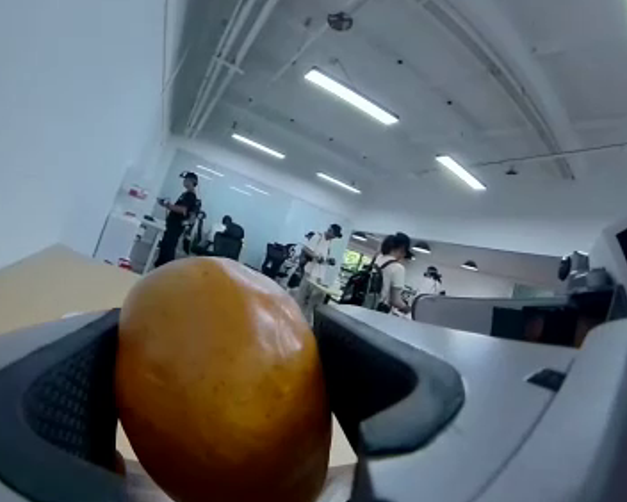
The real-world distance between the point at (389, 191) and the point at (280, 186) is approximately two hundred fifty-two centimetres.
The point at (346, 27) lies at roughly one hundred sixty centimetres from the camera.
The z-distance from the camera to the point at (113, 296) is seventy-five centimetres.
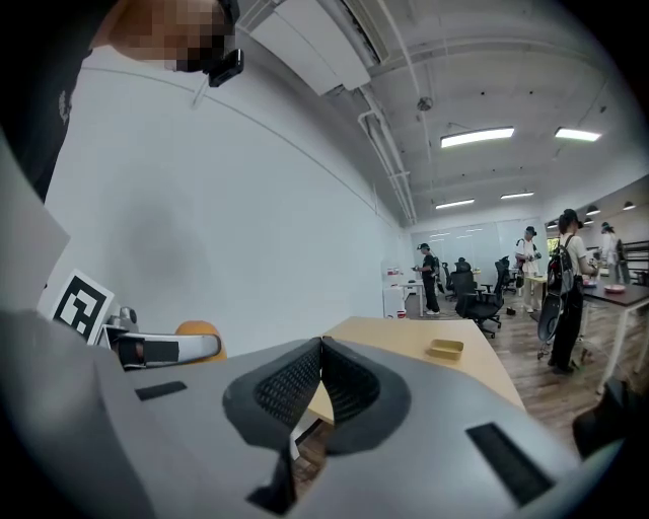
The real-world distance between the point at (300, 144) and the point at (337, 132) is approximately one hundred two centimetres.
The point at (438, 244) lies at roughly four hundred eighteen centimetres from the camera.
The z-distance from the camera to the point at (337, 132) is one hundred fifty-nine centimetres.
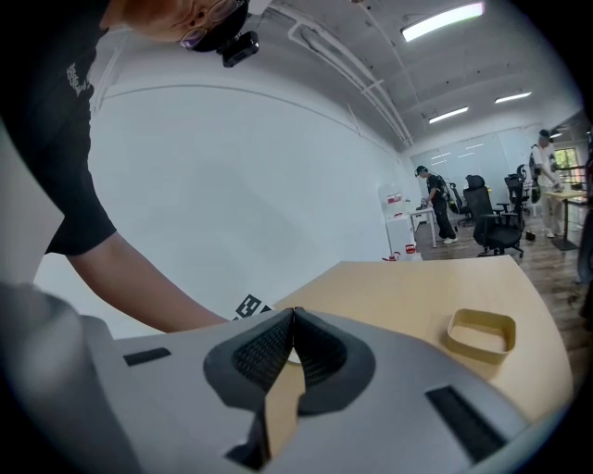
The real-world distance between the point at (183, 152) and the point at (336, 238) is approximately one hundred two centimetres.
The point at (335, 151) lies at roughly one hundred fourteen centimetres from the camera.
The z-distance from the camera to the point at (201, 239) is forty-nine centimetres.
